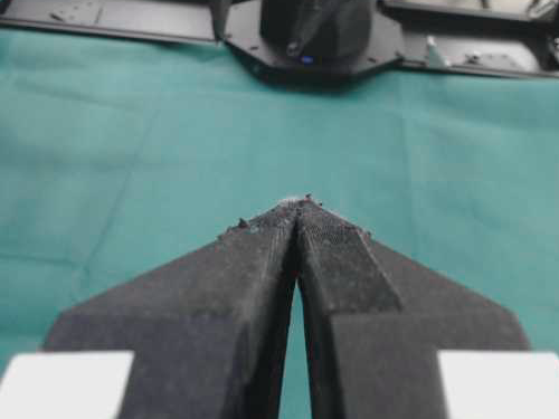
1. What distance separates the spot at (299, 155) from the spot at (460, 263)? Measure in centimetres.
17.6 cm
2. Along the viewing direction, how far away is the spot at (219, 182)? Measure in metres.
0.594 m
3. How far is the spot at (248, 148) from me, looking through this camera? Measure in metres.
0.637 m
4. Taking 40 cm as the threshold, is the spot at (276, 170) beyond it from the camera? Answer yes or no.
yes
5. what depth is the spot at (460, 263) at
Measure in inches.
21.2 in
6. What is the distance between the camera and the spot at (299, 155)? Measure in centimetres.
63.4 cm
